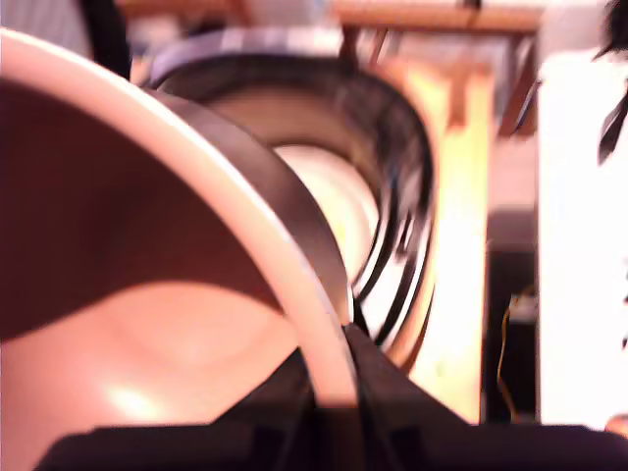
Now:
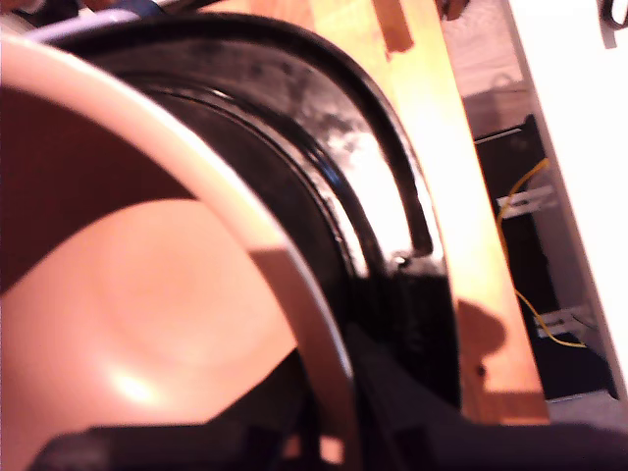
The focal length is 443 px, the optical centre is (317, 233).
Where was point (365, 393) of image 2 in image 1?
on the gripper
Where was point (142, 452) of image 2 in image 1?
on the gripper
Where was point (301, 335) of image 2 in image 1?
moved
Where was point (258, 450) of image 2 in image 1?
on the gripper
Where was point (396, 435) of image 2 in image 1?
on the gripper
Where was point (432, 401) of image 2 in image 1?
on the gripper
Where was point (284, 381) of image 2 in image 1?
on the gripper
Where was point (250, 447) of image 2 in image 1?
on the gripper
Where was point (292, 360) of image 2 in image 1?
on the gripper
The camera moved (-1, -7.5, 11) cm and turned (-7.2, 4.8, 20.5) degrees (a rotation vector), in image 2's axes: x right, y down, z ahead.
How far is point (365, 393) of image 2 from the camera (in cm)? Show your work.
Match in image 1: it moves with the camera, so can't triangulate
Depth by eye ≈ 9.5 cm
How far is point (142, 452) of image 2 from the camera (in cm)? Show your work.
Match in image 1: it moves with the camera, so can't triangulate
Depth by eye ≈ 5.6 cm
